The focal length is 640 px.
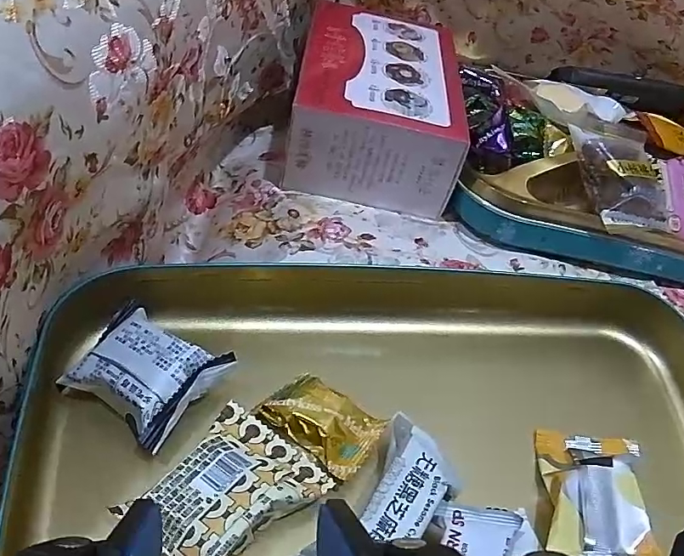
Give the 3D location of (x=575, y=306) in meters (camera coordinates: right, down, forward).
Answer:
(0.122, 0.012, 0.314)

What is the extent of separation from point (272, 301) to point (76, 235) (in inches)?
3.84

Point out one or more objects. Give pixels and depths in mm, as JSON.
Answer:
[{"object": "patterned bar", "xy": [234, 502], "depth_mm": 208}, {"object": "white packet", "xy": [144, 374], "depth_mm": 237}]

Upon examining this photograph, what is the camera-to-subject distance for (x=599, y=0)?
17.09 inches

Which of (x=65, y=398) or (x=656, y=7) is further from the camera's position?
(x=656, y=7)

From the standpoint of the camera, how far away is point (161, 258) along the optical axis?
321 millimetres

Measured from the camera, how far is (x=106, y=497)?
0.219m

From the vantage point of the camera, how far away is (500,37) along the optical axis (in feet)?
1.595

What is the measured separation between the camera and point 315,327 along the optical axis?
297mm

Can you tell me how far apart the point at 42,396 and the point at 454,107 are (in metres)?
0.269

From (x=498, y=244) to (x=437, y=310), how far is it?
87mm

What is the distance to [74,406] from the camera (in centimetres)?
24.5

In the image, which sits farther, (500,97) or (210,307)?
(500,97)

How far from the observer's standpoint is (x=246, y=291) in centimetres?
28.6

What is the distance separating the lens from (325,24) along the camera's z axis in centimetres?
39.4

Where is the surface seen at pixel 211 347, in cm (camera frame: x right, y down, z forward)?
(-5.8, 3.1, 28.0)

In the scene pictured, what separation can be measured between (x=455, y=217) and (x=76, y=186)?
0.242 m
